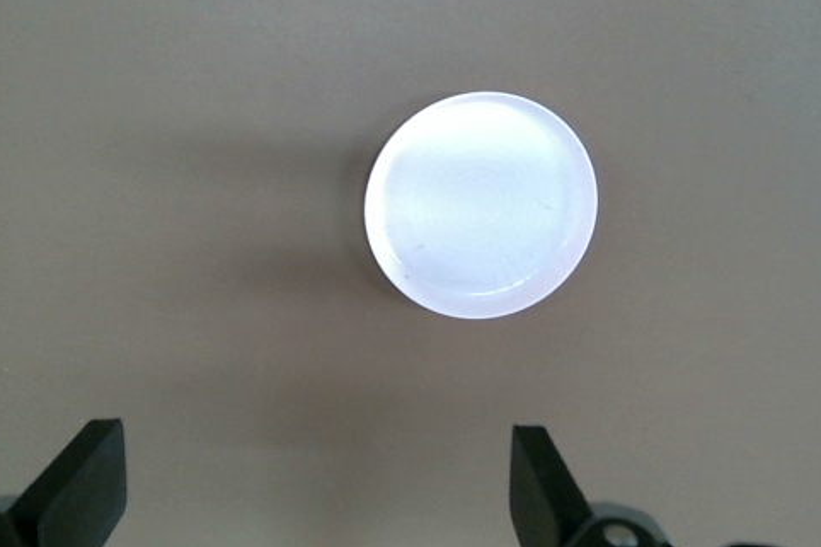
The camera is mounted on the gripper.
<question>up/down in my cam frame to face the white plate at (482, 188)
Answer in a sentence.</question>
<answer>Head up to aim at the white plate.</answer>
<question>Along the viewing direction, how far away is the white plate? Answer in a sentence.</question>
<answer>I'd say 533 mm.</answer>
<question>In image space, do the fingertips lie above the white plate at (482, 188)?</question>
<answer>No.</answer>
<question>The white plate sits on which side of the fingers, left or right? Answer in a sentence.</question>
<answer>I'm going with right.</answer>
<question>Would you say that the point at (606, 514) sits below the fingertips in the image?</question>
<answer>Yes.</answer>
